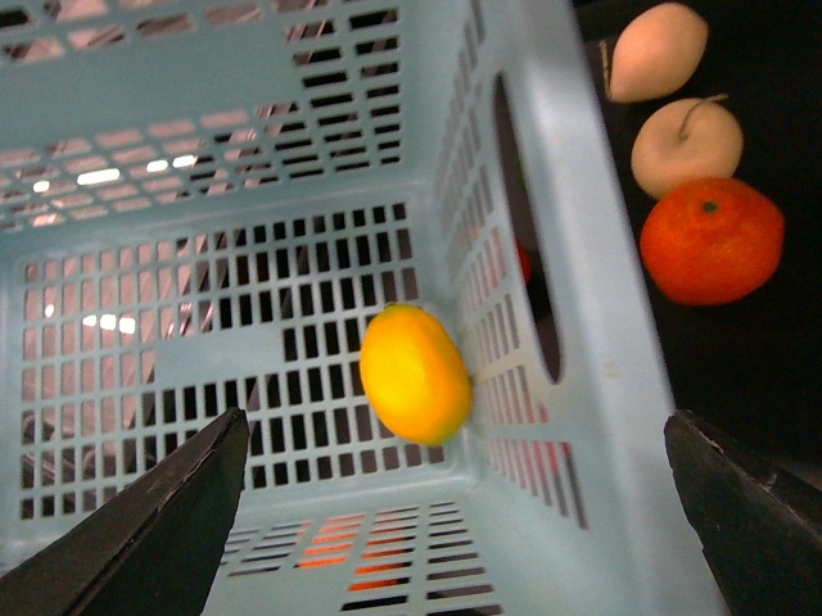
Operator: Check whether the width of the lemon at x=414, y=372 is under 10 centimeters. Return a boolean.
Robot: True
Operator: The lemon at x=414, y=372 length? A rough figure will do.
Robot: Roughly 8 centimeters
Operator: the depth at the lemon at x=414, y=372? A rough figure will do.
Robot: Roughly 28 centimeters
